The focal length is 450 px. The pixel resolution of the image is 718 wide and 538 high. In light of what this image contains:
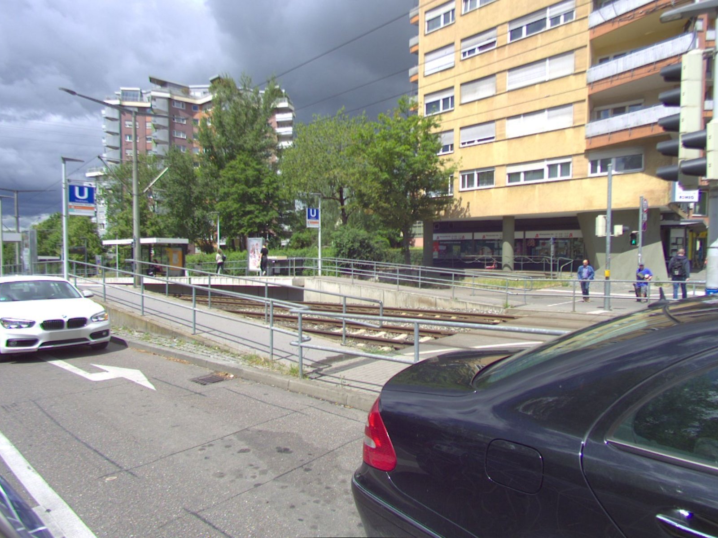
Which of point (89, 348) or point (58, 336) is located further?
point (89, 348)

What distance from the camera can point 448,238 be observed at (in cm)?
3377

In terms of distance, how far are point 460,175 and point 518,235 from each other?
5.69 metres

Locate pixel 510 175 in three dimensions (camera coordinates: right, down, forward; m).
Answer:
(9.21, -5.57, 27.34)

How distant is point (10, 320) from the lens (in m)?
7.34

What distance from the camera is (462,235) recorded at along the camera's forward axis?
1300 inches

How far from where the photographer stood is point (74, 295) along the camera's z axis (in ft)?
29.7

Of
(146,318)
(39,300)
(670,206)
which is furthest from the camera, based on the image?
(670,206)

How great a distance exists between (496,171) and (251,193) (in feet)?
107

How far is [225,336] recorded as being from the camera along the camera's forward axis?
8477mm

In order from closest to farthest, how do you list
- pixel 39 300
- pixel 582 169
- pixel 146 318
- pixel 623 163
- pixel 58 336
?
1. pixel 58 336
2. pixel 39 300
3. pixel 146 318
4. pixel 582 169
5. pixel 623 163

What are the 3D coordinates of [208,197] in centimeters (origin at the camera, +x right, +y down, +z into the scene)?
(-1913, -893, 5689)

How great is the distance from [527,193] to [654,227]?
6.57m

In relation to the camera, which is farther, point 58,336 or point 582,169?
point 582,169

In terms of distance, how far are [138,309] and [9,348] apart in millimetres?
3782

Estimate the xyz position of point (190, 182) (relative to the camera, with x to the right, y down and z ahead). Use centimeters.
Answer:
(-2093, -1040, 5535)

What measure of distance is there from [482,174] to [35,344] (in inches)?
1159

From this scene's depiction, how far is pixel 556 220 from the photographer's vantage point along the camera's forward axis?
29.1 metres

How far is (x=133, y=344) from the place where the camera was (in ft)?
28.4

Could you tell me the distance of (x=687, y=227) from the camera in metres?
25.9

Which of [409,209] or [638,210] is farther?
[409,209]

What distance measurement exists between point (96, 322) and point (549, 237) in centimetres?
2730

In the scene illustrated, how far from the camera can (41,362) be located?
7335 millimetres
